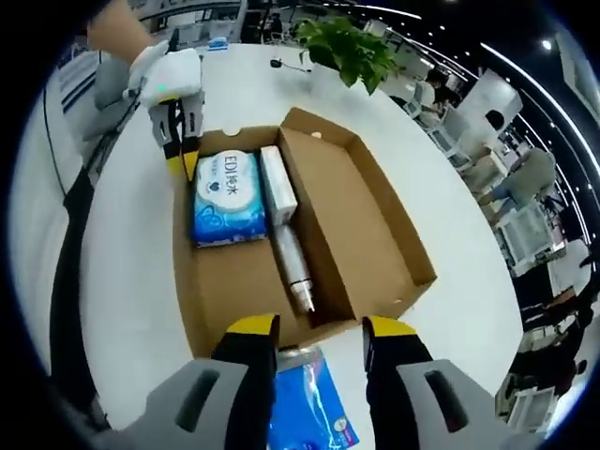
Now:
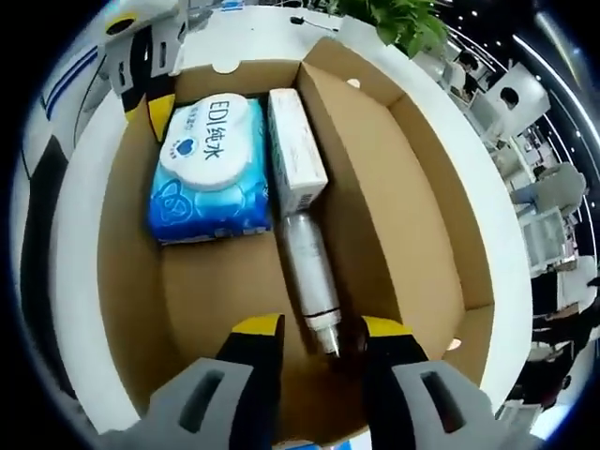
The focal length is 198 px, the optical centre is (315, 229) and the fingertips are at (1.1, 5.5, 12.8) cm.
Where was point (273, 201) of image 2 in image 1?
[267, 217]
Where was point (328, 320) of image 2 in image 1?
[304, 285]
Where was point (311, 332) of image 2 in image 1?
[294, 294]
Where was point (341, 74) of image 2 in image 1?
[307, 131]
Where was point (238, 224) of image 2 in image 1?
[248, 232]
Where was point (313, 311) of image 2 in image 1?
[295, 280]
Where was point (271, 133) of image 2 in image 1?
[263, 177]
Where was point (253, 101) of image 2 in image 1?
[250, 155]
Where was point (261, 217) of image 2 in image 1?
[261, 228]
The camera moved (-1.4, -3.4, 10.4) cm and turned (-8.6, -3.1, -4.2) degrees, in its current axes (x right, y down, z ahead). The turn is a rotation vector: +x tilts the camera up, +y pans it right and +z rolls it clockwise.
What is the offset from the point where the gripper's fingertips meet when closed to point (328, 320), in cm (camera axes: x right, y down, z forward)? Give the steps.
Same point in image 1: (304, 285)
Lens distortion: small
Corrected for the turn = (304, 285) rotated by (8.6, 3.1, 4.2) degrees = (312, 253)
Shift in y = 253 - 320 = -67 px
Pixels from centre = 253 - 229 = 24 px
Depth = (focal length * move down - pixels from centre * move ahead) / shift = (198 * (-3.4) - 24 * 10.4) / (-67) = (-673.2 - 249.6) / (-67) = -922.8 / (-67) = 13.8 cm
Right of the camera ~ 1.0 cm
Down from the camera ~ 6.9 cm
From the fingertips = (right, down, depth) - fingertips = (1.0, 6.9, 13.8) - (1.1, 5.5, 12.8) = (-0.1, 1.4, 1.0) cm
Between the fingers? maybe
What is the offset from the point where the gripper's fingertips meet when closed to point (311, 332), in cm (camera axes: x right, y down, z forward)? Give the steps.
Same point in image 1: (294, 294)
Lens distortion: too large to triangulate
Estimated depth ~ 14.8 cm
Right of the camera ~ -0.3 cm
Down from the camera ~ 8.6 cm
From the fingertips = (right, down, depth) - fingertips = (-0.3, 8.6, 14.8) - (1.1, 5.5, 12.8) = (-1.4, 3.1, 2.0) cm
Between the fingers? no
